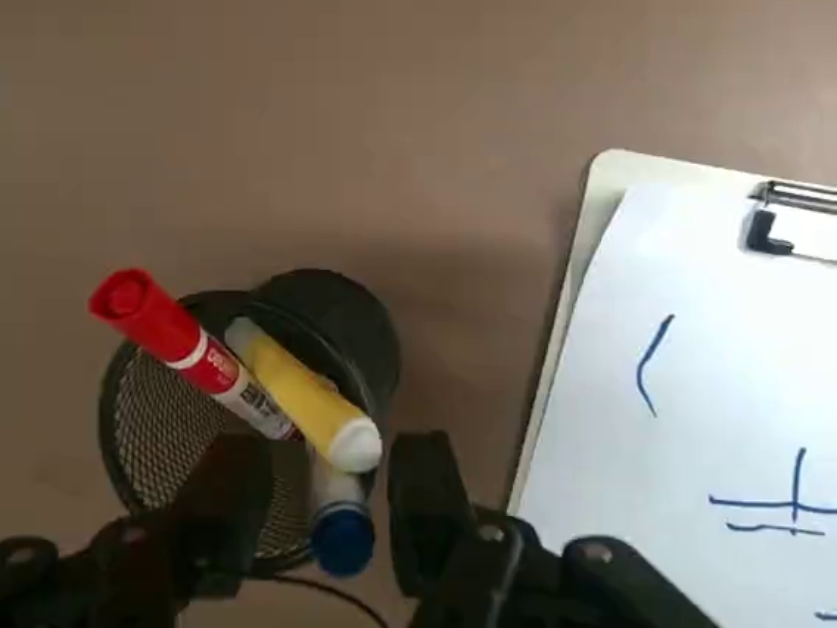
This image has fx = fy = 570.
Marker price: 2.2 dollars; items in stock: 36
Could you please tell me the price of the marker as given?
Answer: 2.2 dollars
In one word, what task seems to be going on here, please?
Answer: Grasping
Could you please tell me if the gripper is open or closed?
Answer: The gripper is open.
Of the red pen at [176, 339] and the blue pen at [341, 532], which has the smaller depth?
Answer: the blue pen
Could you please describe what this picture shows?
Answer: A dark gripper is over a mesh holder containing a red marker, a yellow pen-like item with a white end and a blue-capped marker, next to a clipboard holding white paper with blue marks.
